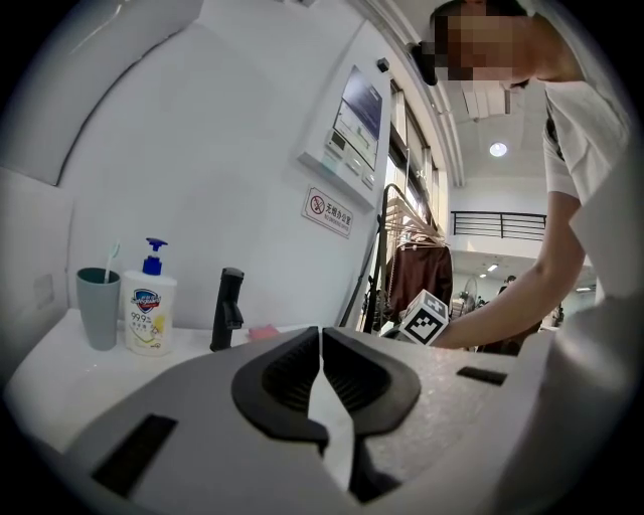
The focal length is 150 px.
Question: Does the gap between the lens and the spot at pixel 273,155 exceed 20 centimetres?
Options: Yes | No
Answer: Yes

